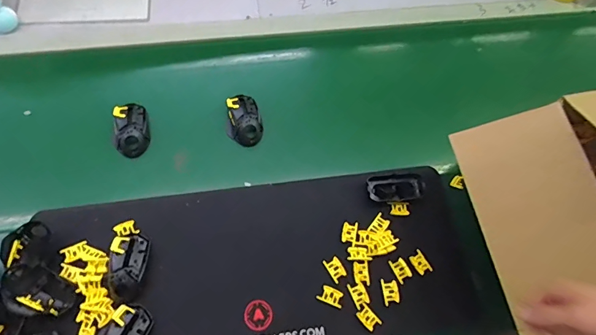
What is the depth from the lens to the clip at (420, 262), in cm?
75.8
